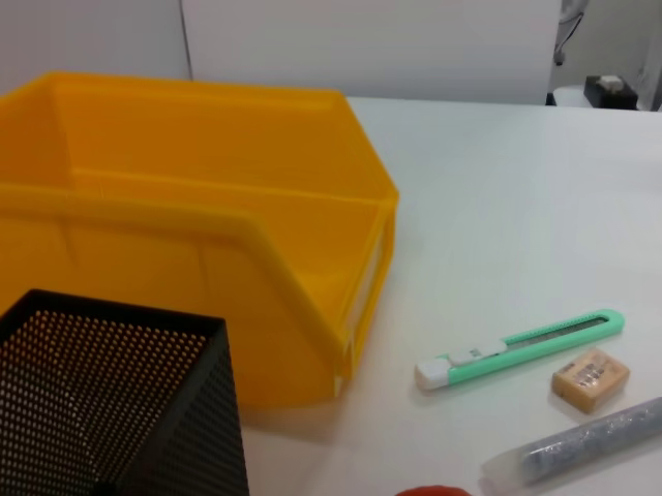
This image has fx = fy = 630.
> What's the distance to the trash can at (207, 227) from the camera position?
It's 0.241 m away.
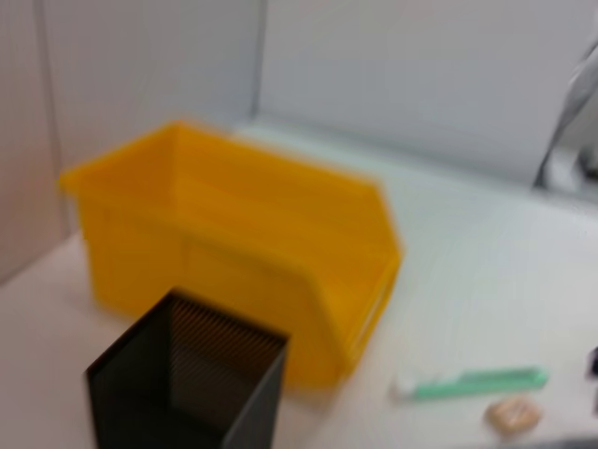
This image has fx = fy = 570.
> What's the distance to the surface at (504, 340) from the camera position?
It's 0.473 m away.
